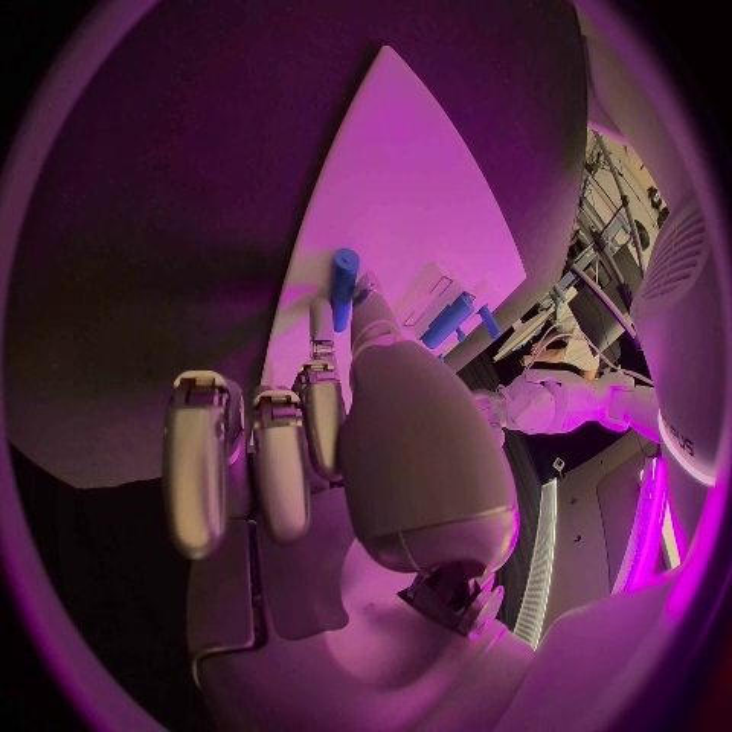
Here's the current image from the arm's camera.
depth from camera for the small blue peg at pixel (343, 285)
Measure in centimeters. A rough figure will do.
roughly 11 centimetres

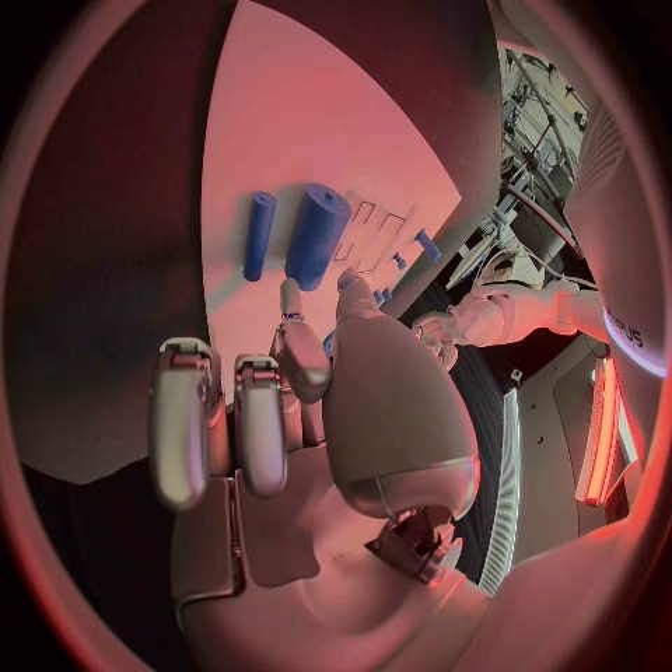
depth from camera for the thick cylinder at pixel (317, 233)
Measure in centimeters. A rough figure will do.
roughly 11 centimetres

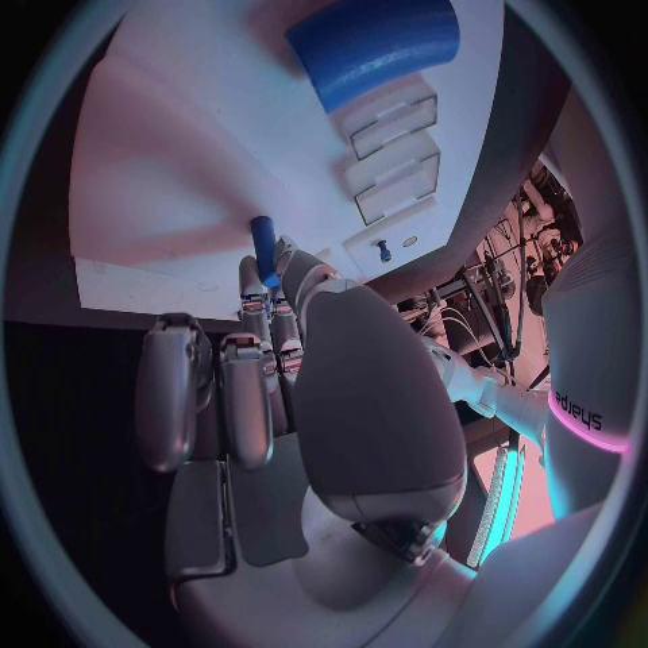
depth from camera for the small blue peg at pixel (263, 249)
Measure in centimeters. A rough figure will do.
roughly 13 centimetres

